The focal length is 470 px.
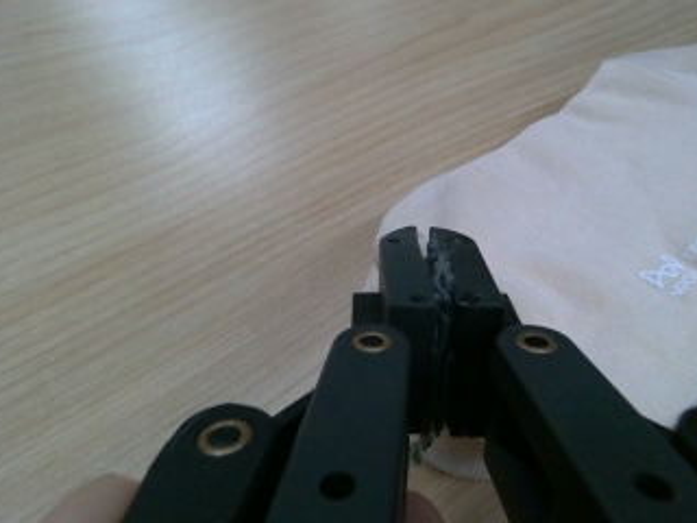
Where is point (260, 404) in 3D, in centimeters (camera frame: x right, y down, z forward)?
(-2.3, 3.8, 12.6)

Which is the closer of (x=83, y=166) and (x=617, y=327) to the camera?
(x=617, y=327)

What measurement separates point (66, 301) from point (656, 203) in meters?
0.169

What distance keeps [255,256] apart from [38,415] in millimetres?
71

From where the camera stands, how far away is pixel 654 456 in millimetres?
49

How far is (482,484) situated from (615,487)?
0.060 meters

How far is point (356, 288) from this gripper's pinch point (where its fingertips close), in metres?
0.037

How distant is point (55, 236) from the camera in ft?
0.521

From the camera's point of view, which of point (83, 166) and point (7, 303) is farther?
point (83, 166)

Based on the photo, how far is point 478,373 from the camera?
80 millimetres

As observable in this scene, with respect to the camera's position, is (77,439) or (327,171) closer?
(77,439)

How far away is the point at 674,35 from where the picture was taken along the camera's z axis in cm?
23.5

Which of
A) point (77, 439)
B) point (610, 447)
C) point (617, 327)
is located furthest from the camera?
point (77, 439)

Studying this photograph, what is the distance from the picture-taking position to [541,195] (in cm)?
12.3

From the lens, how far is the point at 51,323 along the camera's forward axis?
0.141 metres

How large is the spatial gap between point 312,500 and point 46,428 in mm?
107

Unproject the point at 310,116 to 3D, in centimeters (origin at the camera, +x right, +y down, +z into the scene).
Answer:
(-1.5, -5.9, 19.4)

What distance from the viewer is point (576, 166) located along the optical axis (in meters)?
0.133

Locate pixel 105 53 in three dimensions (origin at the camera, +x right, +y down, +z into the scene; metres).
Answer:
(-0.108, -0.093, 0.218)

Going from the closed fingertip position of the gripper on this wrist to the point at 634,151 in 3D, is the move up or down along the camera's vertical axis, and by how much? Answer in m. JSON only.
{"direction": "up", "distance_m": 0.041}

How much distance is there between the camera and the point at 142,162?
17.8 cm

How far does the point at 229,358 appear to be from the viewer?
134 mm

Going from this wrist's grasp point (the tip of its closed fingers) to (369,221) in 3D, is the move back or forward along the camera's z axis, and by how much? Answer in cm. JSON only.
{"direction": "forward", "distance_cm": 5.0}

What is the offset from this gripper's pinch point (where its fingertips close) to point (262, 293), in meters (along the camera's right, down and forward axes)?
(-0.043, 0.002, 0.034)

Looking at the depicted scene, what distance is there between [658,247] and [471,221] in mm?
45

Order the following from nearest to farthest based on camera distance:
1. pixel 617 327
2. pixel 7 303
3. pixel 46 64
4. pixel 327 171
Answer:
pixel 617 327, pixel 7 303, pixel 327 171, pixel 46 64

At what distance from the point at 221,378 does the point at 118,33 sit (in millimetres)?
184
